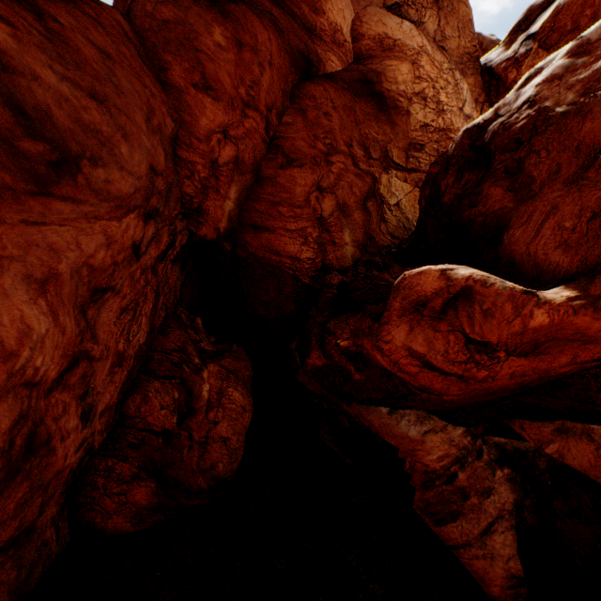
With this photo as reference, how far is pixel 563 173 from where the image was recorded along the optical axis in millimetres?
6797

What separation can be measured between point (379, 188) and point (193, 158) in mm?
8773

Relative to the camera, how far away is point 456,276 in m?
6.77

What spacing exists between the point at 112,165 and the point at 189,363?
807 centimetres

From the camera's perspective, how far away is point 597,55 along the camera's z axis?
6922 millimetres

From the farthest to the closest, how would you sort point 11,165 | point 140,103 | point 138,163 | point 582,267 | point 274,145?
point 274,145 > point 140,103 > point 138,163 > point 11,165 > point 582,267

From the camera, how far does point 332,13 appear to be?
14.1 meters

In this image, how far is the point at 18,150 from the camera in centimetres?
723

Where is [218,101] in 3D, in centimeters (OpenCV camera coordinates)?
(-332, -801, 1212)

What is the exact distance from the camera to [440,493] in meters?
11.5

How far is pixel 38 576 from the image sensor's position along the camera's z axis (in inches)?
350

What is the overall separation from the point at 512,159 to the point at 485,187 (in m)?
0.91

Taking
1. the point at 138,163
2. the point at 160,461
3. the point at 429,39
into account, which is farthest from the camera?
the point at 429,39

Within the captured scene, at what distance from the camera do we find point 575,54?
24.3 ft

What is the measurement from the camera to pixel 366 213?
14859 mm

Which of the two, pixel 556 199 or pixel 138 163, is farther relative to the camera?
pixel 138 163

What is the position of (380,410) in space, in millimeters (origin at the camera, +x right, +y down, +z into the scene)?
(3559, 4891, 13320)

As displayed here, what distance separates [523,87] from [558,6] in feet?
53.2

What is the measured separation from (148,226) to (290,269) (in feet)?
20.8

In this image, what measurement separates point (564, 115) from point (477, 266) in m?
4.27

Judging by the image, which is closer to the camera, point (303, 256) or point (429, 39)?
point (303, 256)

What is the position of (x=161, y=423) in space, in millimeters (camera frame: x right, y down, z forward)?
(-5522, 4890, 11898)

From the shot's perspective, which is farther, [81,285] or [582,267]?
[81,285]
